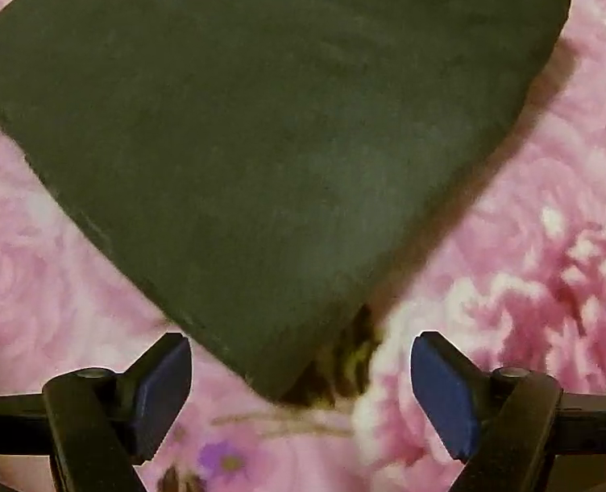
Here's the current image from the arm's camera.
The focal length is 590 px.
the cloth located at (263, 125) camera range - 288 millimetres.
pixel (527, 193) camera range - 291 millimetres.
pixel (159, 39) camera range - 322 millimetres.
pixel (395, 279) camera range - 278 millimetres.
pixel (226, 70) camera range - 305 millimetres.
